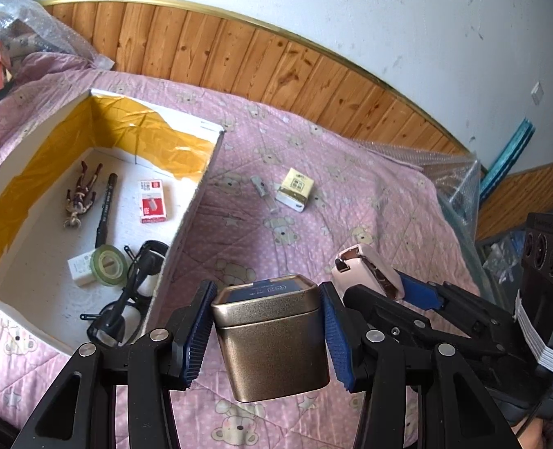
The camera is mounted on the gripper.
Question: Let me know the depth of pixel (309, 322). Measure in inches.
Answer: around 3.9 in

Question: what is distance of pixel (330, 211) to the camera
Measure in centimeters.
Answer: around 49.6 cm

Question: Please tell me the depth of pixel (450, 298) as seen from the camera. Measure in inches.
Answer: around 6.1 in

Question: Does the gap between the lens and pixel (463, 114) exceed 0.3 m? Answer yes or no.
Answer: yes

